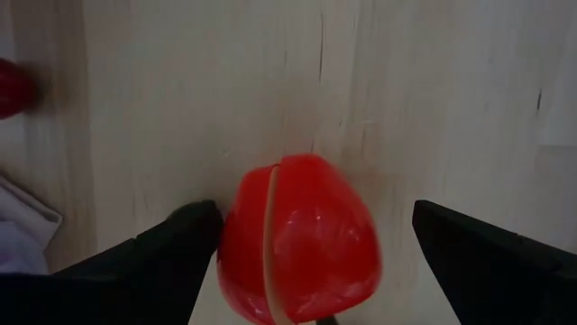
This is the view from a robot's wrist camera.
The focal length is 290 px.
**What's the depth of the spot at pixel 187,69 in this frame in inches?**
4.6 in

**What distance separates the spot at pixel 275,148 from the camera in inches?**
4.9 in

**Work out how far the spot at pixel 36,73 is from the camera's viewpoint. Report lengths in inches.**
4.4 in

**Estimate how far from the lens the spot at pixel 235,142 is. Report lengths in inches.**
4.9 in

